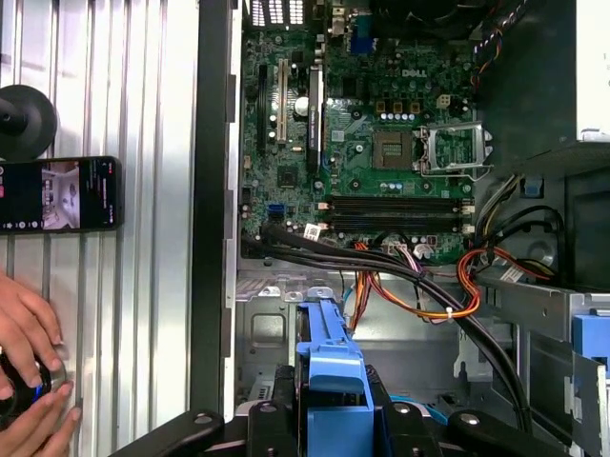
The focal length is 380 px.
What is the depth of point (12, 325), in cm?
36.6
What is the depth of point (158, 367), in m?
0.407
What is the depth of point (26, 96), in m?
0.404
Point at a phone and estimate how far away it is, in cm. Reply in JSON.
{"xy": [53, 195], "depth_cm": 39.7}
